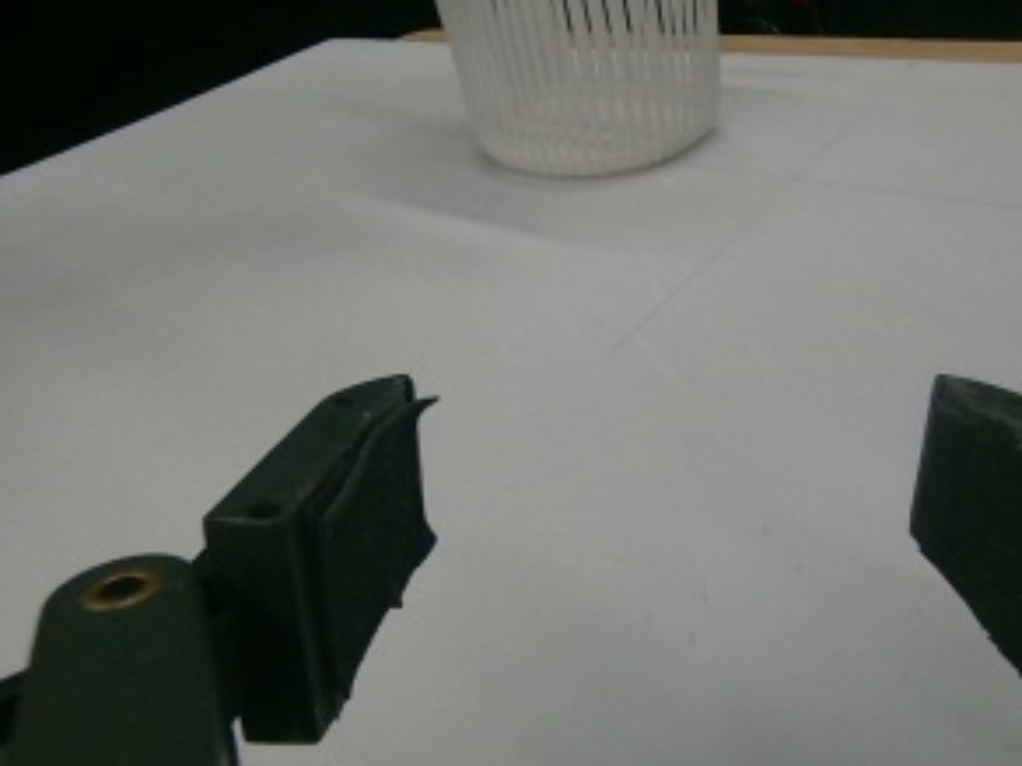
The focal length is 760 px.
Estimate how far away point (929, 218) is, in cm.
27.3
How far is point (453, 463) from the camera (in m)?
0.214
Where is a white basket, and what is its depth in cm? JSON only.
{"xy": [586, 61], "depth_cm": 30.8}
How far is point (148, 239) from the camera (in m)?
0.376
